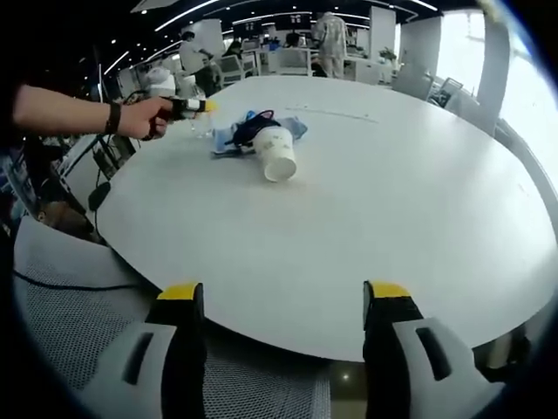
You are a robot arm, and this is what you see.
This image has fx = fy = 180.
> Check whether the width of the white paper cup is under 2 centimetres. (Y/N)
N.
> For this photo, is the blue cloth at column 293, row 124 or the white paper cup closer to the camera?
white paper cup
